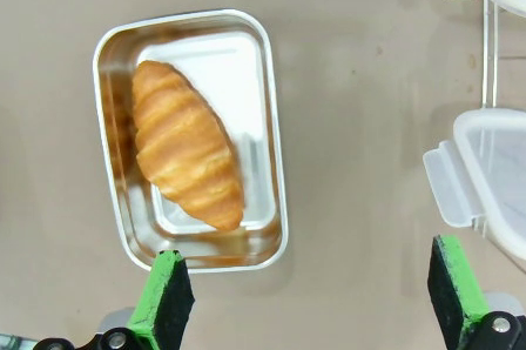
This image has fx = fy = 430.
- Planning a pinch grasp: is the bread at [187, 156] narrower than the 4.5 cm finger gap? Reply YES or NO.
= NO
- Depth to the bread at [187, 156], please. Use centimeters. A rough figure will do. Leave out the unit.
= 29
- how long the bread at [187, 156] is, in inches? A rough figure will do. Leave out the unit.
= 6
